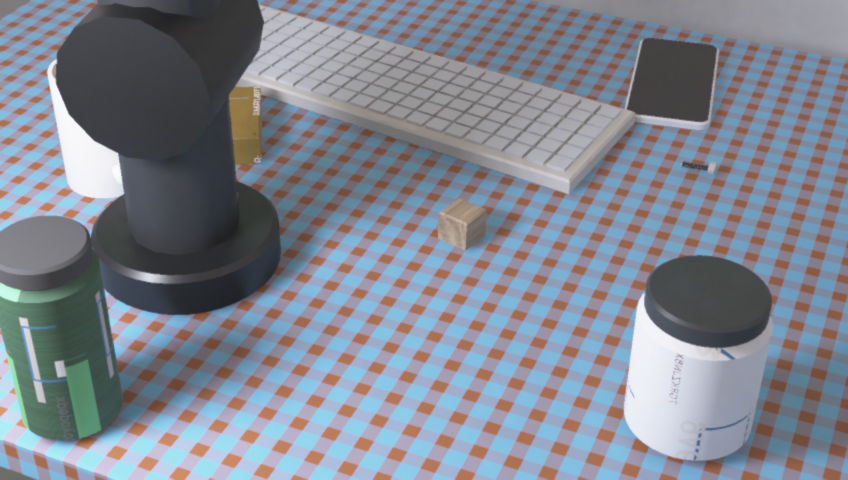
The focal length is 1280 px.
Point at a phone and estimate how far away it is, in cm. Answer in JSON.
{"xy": [673, 84], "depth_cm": 115.5}
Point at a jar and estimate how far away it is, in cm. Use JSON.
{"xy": [698, 357], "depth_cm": 73.2}
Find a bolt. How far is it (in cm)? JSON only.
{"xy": [701, 167], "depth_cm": 104.6}
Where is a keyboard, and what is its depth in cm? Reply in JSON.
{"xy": [434, 101], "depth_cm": 110.9}
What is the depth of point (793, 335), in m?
0.88
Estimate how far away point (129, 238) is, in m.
0.91
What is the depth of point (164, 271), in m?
0.88
